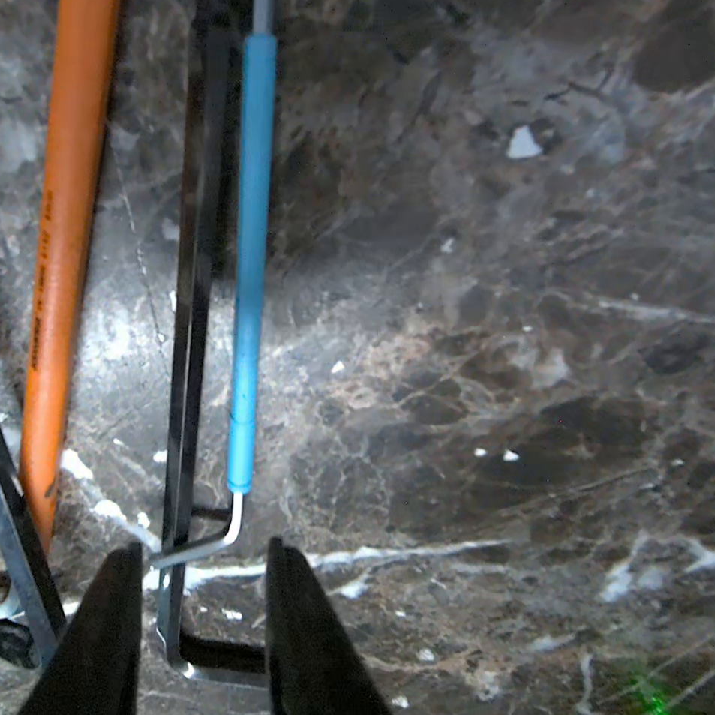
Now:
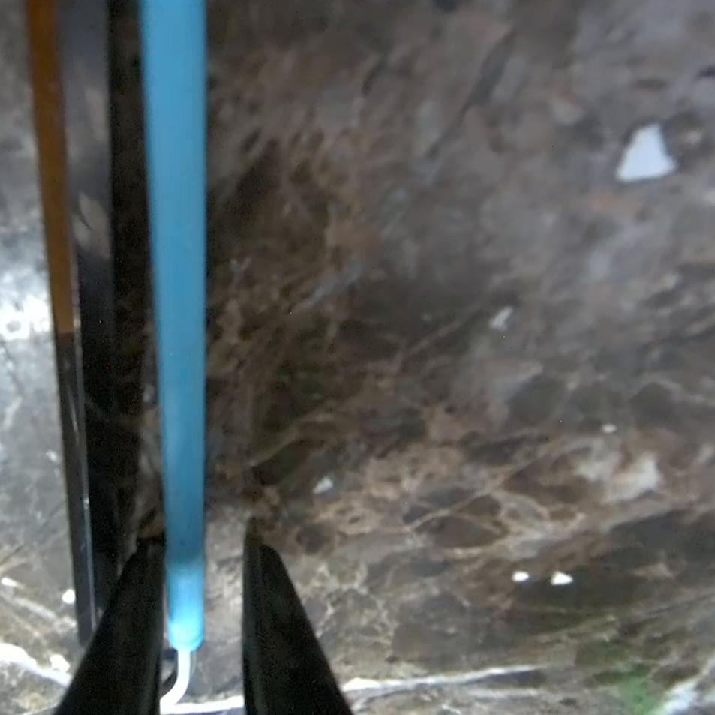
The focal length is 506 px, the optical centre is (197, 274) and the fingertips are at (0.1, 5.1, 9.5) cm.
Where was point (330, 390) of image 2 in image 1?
[342, 293]
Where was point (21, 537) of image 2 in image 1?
[131, 403]
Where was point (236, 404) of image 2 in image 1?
[282, 303]
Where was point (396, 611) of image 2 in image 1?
[391, 481]
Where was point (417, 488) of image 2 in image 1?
[401, 371]
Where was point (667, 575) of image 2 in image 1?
[588, 455]
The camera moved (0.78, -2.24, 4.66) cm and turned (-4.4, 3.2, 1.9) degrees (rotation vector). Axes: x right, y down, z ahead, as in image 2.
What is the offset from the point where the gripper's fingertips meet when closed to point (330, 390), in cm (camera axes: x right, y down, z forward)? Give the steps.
Match in image 1: (342, 293)
Lens distortion: small
Corrected for the turn = (342, 293) rotated by (4.4, -3.2, -1.9) degrees = (312, 250)
Disparity in y = 250 - 390 = -140 px
Pixels from centre = 250 - 274 = -24 px
Depth = (focal length * move down - pixels from centre * move ahead) / disparity = (506 * (-2.24) - (-24) * 4.66) / (-140) = (-1133.44 - (-111.84)) / (-140) = -1021.6 / (-140) = 7.3 cm
Right of the camera = (x - centre x) * depth / focal length = (330 - 197) * 7.3 / 506 = 1.9 cm
Down from the camera = (y - centre y) * depth / focal length = (390 - 274) * 7.3 / 506 = 1.7 cm
From the fingertips = (right, down, depth) - fingertips = (1.9, 1.7, 7.3) - (0.1, 5.1, 9.5) = (1.8, -3.4, -2.2) cm
Is that point where the fingertips would close? no
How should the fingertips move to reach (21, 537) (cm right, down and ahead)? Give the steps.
Match in image 1: (131, 403)
Lens distortion: small
Corrected for the turn = (131, 403) rotated by (4.4, -3.2, -1.9) degrees = (107, 366)
Disparity in y = 366 - 537 = -171 px
Pixels from centre = 366 - 274 = 92 px
Depth = (focal length * move down - pixels from centre * move ahead) / disparity = (506 * (-2.24) - 92 * 4.66) / (-171) = (-1133.44 - 428.72) / (-171) = -1562.16 / (-171) = 9.1 cm
Right of the camera: about -3.2 cm
Down from the camera: about 4.4 cm
From the fingertips = (right, down, depth) - fingertips = (-3.2, 4.4, 9.1) - (0.1, 5.1, 9.5) = (-3.3, -0.7, -0.4) cm
Is that point where the fingertips would close? maybe
